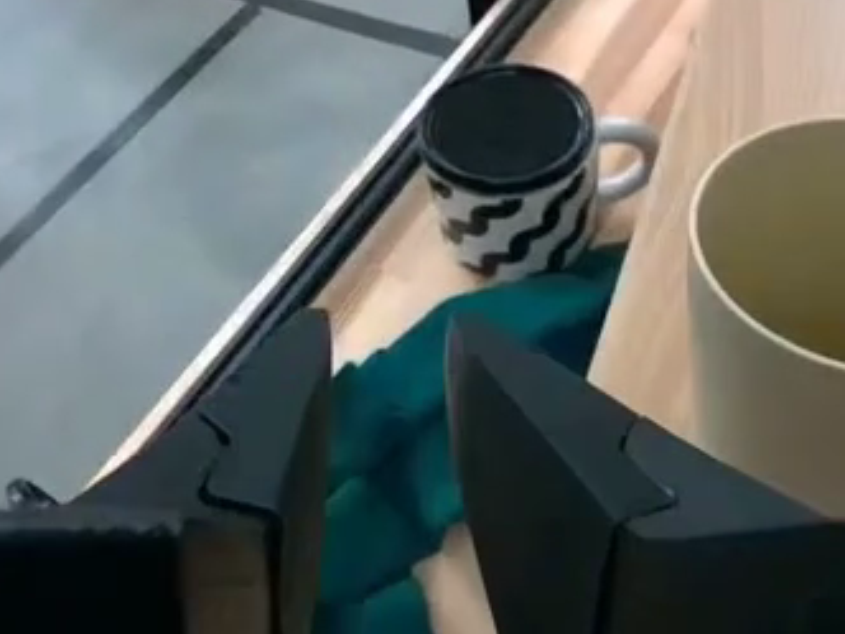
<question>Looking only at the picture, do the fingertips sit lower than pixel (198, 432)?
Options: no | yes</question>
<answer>no</answer>
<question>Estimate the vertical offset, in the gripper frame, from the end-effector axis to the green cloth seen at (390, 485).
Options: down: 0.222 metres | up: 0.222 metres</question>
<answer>down: 0.222 metres</answer>
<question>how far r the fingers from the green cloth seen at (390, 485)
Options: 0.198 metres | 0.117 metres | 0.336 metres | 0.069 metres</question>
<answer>0.336 metres</answer>
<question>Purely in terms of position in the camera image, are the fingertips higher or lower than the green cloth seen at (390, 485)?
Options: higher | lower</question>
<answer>higher</answer>
